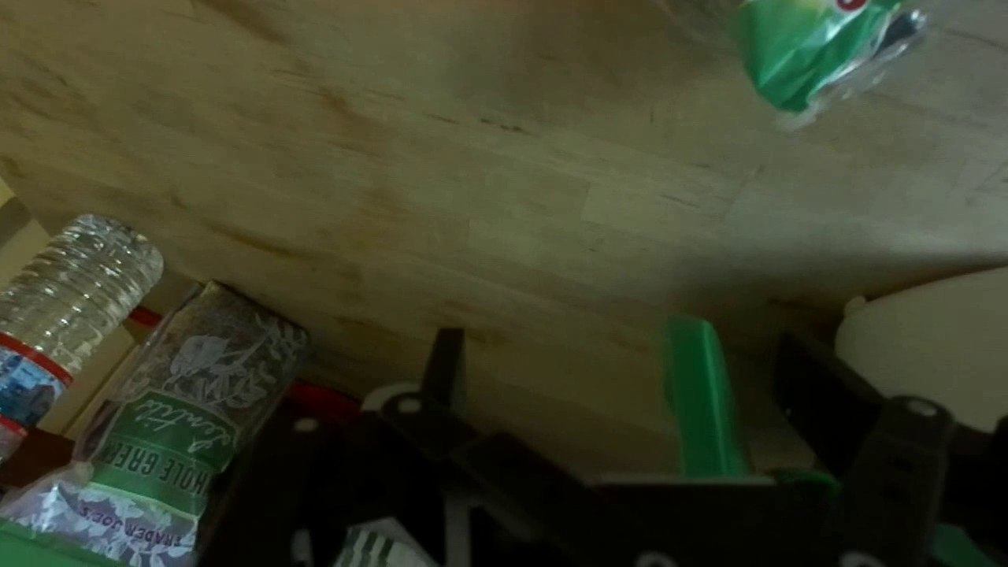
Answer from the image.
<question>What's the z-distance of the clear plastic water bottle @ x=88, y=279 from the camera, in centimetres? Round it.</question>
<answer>36 centimetres</answer>
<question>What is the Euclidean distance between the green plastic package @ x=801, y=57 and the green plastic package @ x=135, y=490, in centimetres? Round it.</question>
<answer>39 centimetres</answer>
